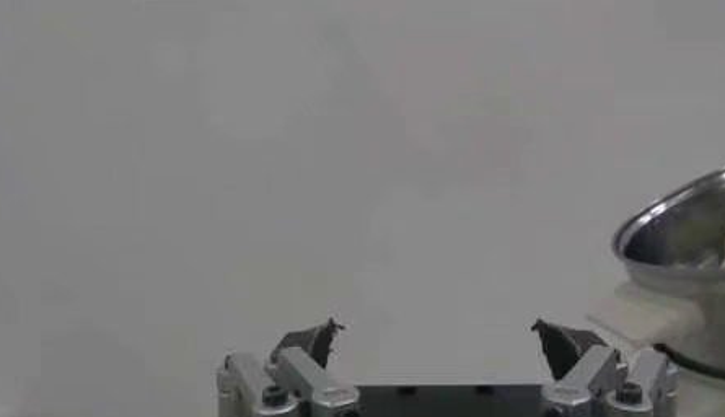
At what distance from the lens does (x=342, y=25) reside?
64.4 centimetres

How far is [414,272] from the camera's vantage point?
2.196 feet

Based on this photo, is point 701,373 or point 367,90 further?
point 367,90

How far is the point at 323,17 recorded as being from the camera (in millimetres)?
644

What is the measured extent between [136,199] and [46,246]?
11.9 cm

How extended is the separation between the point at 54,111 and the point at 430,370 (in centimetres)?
54.9

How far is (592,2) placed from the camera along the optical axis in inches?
25.36

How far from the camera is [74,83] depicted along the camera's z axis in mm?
650

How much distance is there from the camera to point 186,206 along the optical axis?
2.170 feet

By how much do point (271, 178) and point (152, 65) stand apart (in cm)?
18.9

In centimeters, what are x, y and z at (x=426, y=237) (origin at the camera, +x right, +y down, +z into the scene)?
(8.0, 3.5, 66.6)

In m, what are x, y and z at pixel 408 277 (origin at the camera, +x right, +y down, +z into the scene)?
(0.058, 0.086, 0.670)

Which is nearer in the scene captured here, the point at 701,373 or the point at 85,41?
the point at 701,373

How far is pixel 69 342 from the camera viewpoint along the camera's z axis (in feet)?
2.215

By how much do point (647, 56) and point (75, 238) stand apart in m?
0.738

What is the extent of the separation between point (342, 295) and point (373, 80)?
0.266m

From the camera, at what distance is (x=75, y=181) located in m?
0.659

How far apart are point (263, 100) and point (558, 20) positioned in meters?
0.375

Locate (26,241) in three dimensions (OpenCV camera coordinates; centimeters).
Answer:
(-39.5, 3.9, 66.4)

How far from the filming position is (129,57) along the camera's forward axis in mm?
647
